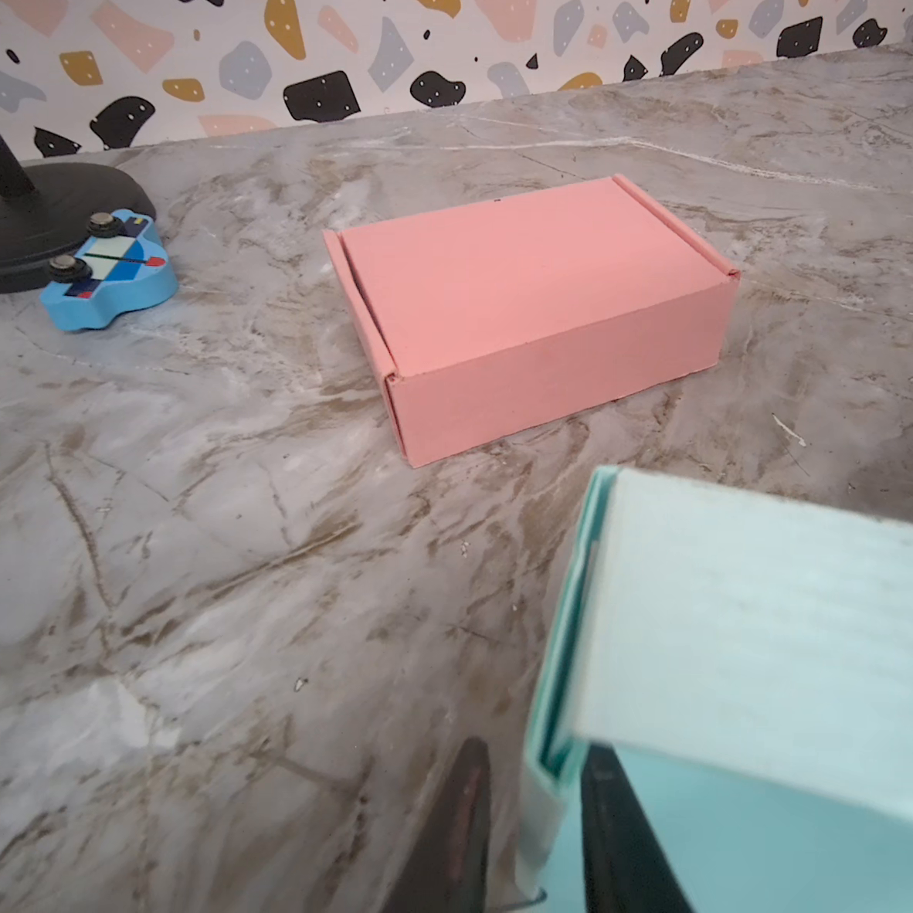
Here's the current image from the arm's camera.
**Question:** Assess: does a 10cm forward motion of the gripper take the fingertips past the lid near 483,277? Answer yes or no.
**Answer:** No

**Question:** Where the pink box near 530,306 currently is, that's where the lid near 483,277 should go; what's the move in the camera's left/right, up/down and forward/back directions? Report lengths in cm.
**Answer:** Right 1.9cm, down 1.4cm, back 1.1cm

